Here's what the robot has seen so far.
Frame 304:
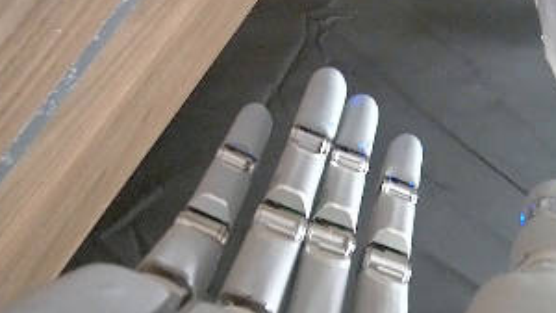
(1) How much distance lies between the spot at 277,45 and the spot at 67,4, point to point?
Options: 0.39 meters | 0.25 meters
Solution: 0.39 meters
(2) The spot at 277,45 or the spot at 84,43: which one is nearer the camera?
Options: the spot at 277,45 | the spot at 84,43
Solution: the spot at 84,43
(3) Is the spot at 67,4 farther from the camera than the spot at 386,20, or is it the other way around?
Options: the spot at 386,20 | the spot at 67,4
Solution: the spot at 386,20
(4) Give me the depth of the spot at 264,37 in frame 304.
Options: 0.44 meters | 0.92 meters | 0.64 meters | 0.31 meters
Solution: 0.64 meters
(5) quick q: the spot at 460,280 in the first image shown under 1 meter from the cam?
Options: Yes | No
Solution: Yes
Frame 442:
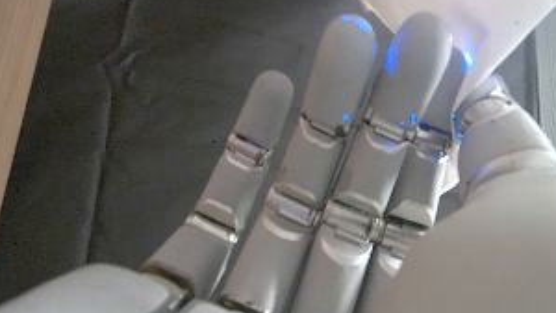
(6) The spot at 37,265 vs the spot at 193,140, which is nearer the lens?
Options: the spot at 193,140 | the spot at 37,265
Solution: the spot at 37,265
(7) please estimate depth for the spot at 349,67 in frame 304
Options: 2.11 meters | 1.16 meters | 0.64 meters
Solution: 0.64 meters
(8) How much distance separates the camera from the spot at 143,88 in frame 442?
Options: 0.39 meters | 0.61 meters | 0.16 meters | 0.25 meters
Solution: 0.61 meters
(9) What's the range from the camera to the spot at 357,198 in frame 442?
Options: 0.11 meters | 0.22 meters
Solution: 0.11 meters
